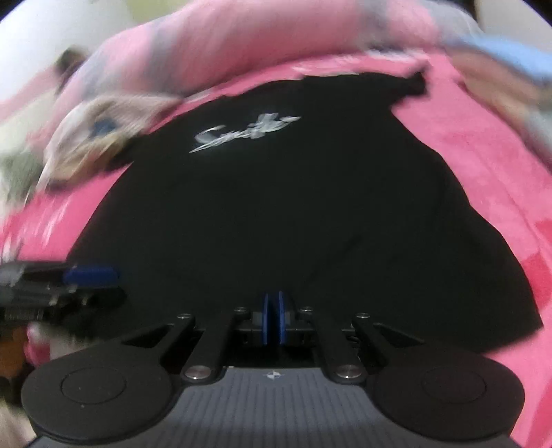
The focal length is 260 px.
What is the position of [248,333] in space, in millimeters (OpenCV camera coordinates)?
(-10, 36, 90)

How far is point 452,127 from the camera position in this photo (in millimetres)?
282

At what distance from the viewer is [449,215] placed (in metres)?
0.18

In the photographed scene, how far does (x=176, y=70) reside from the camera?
61.2cm

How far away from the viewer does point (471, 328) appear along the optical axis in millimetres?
121

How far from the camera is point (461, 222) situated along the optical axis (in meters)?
0.18

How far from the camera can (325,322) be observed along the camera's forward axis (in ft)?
0.30

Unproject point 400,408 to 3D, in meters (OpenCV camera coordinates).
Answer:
(0.028, 0.039, 0.044)

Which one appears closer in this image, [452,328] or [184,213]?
[452,328]

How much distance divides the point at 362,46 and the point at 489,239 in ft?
2.40

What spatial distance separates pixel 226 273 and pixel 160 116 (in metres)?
0.61

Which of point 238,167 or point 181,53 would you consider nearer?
point 238,167

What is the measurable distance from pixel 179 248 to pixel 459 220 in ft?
0.86

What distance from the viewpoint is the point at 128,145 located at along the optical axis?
0.54 meters

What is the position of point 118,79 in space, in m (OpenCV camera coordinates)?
(-0.486, -0.484, 0.575)

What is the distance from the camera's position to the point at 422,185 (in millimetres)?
217

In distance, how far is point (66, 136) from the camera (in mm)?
455

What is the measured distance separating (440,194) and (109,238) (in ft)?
1.30

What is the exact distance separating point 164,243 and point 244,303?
0.424 ft

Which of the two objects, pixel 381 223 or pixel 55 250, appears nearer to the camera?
pixel 381 223

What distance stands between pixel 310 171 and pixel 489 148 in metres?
0.24

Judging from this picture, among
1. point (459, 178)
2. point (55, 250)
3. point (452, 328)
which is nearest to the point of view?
point (452, 328)

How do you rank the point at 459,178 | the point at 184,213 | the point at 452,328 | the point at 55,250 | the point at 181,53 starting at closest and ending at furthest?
the point at 452,328 < the point at 459,178 < the point at 184,213 < the point at 55,250 < the point at 181,53
